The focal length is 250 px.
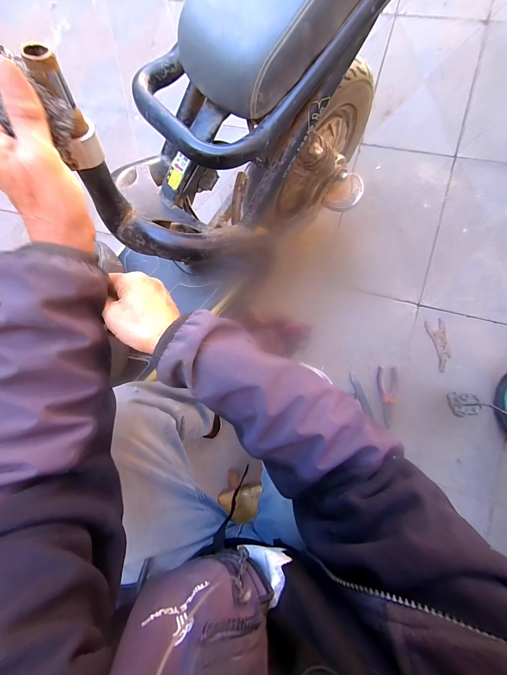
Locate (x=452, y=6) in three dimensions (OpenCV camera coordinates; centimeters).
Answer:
(61.2, -101.7, 77.9)

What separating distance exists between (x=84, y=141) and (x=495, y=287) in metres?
0.96

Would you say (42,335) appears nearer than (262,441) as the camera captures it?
Yes

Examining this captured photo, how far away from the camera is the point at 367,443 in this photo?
9.77 inches

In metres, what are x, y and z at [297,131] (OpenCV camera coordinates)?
(0.056, -0.262, 0.322)

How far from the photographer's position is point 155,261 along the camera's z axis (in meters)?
0.52

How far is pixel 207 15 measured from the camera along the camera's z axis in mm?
258

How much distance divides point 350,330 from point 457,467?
18.38 inches

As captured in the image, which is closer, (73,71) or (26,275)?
(26,275)

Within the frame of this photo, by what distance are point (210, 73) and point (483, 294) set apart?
839 mm

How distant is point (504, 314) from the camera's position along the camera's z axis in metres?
0.73

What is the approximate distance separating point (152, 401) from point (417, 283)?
0.80 metres

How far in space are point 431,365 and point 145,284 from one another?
800 millimetres

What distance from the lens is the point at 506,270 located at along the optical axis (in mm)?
711

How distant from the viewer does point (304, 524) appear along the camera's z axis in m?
0.27

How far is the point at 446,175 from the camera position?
2.480 feet

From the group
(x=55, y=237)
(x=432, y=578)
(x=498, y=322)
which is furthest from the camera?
(x=498, y=322)

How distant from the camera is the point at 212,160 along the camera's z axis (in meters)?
0.29

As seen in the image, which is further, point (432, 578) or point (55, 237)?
point (55, 237)

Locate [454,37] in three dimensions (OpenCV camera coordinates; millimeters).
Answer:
(611, -909, 768)

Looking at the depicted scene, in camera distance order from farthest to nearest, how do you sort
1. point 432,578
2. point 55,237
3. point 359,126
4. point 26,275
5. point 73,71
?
point 73,71 > point 359,126 > point 55,237 > point 26,275 > point 432,578

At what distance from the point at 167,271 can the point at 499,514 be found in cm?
103.5

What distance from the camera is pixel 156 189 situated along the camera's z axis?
1.212ft
